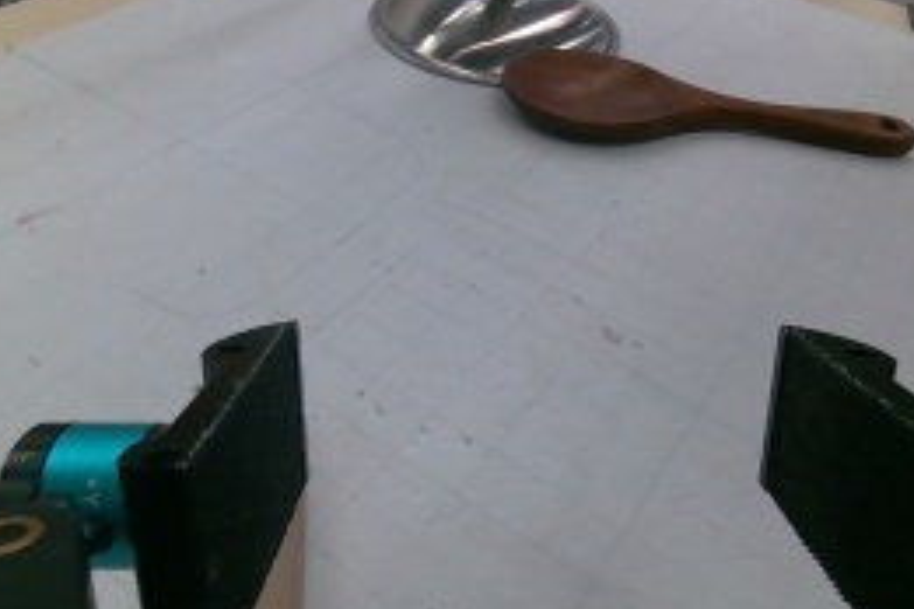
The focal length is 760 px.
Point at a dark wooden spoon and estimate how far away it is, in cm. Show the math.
Pixel: (604, 99)
Edges: (501, 81), (909, 149)
Size in pixels = sqrt((909 - 501)**2 + (149 - 81)**2) = 414 px
Actual size ~ 21.1 cm
Distance = focal length * actual size / size in pixels = 760 * 21.1 / 414 = 38.7 cm
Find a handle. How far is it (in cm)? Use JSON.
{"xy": [866, 134], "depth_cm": 38.2}
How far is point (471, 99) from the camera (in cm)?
39.2
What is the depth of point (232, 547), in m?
0.08
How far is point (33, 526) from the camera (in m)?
0.07
